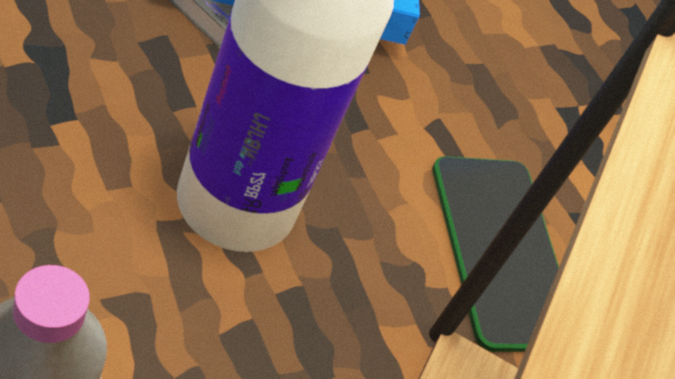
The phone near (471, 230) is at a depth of 74.3 centimetres.
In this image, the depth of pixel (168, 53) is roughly 76.9 centimetres.
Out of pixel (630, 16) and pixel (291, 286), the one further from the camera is pixel (630, 16).
